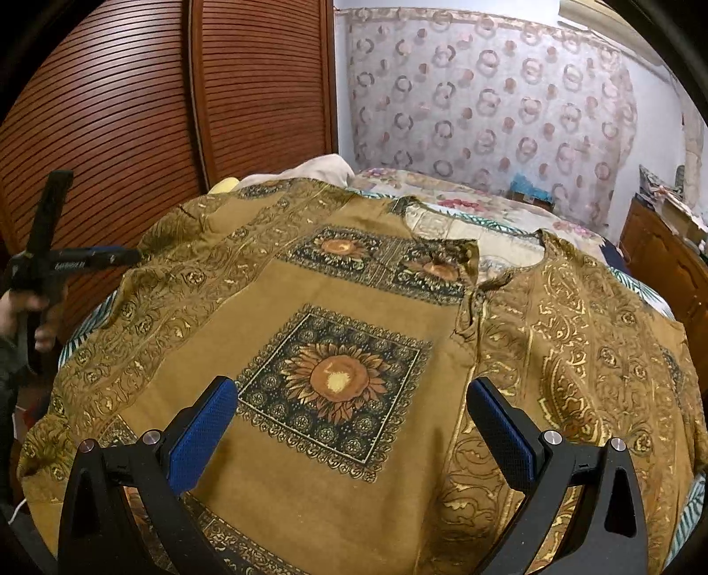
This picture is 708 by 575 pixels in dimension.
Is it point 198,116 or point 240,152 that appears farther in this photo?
point 240,152

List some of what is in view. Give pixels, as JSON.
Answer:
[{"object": "brown shirt", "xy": [336, 283]}, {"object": "big sunflower square", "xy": [336, 380]}]

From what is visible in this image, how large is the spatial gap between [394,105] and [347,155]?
2.028 ft

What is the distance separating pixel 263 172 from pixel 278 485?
1070mm

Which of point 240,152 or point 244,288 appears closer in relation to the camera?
point 244,288

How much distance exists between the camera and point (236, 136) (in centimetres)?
78.1

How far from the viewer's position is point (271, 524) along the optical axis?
0.118m

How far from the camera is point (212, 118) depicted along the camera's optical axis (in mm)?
657

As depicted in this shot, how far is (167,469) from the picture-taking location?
5.4 cm

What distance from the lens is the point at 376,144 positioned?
2010 millimetres

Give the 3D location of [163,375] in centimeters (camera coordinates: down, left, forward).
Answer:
(6.6, 17.1, 19.7)

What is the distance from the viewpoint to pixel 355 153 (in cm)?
215.1

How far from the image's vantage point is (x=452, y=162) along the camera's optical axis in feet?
5.901

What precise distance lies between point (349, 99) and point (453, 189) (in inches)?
52.91

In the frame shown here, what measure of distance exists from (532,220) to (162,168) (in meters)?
1.464

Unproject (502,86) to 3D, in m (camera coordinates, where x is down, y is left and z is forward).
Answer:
(-1.457, -0.998, 1.258)

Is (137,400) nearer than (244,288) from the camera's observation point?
Yes

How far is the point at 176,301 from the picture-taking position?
264mm
